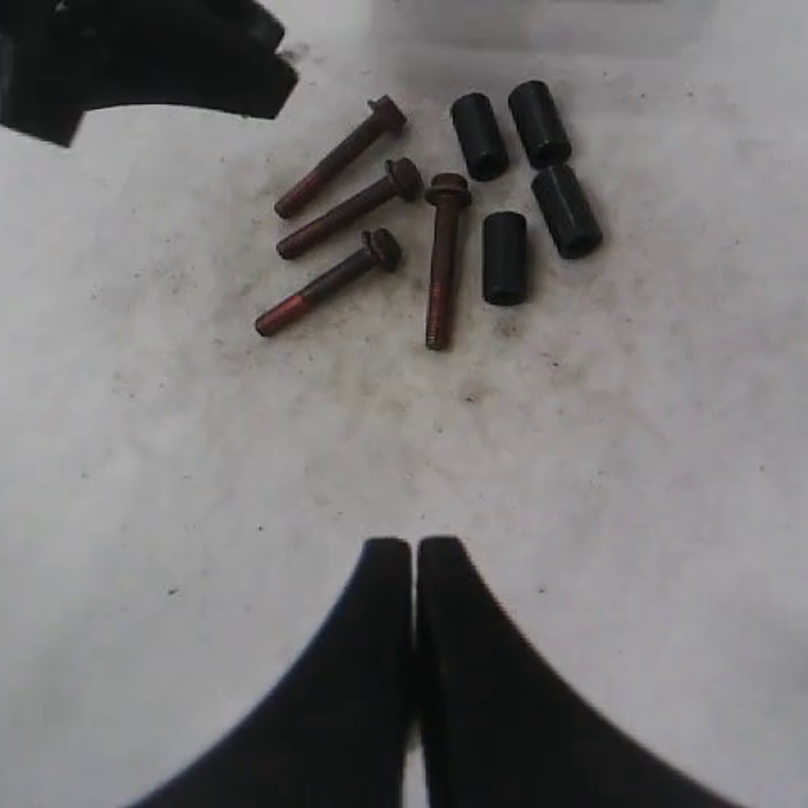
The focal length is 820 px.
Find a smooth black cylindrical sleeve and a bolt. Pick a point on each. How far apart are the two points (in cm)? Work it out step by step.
Smooth black cylindrical sleeve: at (556, 186), depth ≈ 32.1 cm
Bolt: at (388, 118), depth ≈ 37.0 cm
Gap in the image plane ≈ 7.8 cm
Depth gap = 37.0 - 32.1 = 4.9 cm
Total distance = √(gap in the image plane² + depth gap²) = √(7.8² + 4.9²) = 9.2 cm
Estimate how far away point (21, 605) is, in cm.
37.7
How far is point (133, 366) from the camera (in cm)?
39.8
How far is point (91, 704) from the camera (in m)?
0.345
